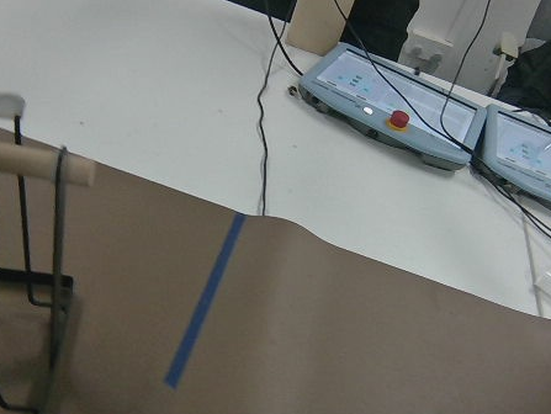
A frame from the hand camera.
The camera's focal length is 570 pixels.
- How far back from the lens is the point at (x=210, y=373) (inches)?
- 16 inches.
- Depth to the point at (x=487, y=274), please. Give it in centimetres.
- 74 centimetres.
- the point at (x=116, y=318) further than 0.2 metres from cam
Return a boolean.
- True
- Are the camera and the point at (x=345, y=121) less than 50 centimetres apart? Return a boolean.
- False
